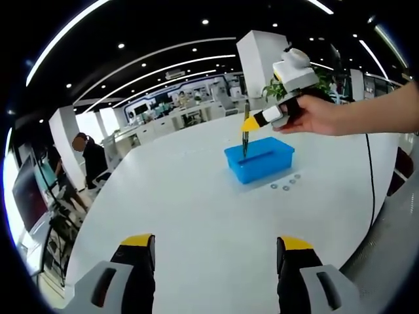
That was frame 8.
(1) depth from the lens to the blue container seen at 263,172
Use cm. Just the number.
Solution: 33.4
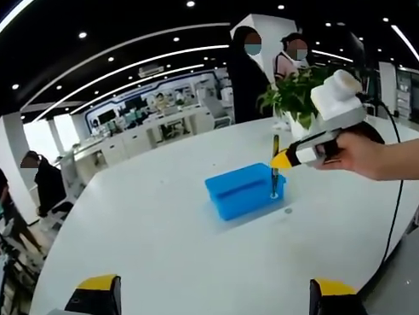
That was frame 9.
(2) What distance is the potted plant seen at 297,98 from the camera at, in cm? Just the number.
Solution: 65.0
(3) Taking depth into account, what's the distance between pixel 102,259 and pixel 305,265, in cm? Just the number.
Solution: 44.1
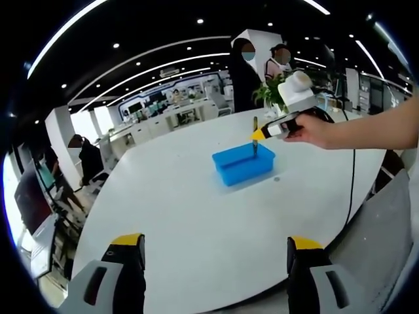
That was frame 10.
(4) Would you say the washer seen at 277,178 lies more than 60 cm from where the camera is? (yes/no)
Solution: no
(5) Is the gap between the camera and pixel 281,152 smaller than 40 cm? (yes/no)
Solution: no
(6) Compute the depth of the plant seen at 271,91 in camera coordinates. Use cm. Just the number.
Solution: 63.4
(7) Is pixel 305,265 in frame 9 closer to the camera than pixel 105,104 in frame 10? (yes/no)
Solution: yes
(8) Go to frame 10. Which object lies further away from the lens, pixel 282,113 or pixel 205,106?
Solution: pixel 205,106
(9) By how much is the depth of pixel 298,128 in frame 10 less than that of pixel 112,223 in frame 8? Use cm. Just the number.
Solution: 4.7
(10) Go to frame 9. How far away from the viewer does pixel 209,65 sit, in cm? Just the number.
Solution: 517.5
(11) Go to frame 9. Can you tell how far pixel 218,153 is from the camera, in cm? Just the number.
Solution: 77.7
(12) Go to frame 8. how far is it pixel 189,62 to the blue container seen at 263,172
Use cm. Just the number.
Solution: 478.2
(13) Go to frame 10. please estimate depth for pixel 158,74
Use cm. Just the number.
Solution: 395.8
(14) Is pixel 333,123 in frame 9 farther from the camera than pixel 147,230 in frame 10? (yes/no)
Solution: no
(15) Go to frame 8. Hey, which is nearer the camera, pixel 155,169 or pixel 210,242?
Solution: pixel 210,242
